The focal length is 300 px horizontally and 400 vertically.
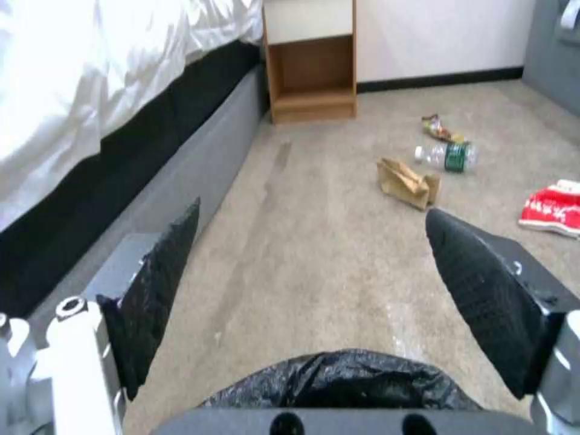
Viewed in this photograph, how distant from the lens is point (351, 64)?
4.423 feet

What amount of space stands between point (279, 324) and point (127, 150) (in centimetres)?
38.5

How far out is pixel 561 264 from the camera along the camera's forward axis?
1.978 ft

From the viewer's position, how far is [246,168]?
42.64 inches

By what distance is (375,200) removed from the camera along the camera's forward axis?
84.4 centimetres

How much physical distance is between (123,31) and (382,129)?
3.199ft

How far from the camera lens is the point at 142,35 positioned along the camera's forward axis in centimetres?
52.4

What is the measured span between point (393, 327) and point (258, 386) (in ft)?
1.361

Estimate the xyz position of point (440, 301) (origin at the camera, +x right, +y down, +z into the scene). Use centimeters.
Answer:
(29.2, 12.2, 57.4)

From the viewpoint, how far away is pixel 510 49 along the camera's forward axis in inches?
56.27

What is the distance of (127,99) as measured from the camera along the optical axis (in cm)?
49.5

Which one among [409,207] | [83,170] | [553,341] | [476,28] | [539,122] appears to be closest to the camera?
[553,341]

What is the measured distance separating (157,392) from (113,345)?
1.622 ft

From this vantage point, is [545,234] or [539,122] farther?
[539,122]

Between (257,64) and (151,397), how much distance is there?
1225 millimetres

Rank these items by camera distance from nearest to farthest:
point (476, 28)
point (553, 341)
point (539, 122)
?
point (553, 341) < point (539, 122) < point (476, 28)

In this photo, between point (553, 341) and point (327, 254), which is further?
point (327, 254)

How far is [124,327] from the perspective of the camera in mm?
78

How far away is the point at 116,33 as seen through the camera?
0.466 metres

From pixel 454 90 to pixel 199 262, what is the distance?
138.7cm

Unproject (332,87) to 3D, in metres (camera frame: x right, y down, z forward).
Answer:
(0.211, -0.484, 1.467)

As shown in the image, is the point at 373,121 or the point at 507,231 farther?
the point at 373,121

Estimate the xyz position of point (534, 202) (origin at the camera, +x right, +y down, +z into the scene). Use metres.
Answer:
(0.584, -0.028, 0.703)
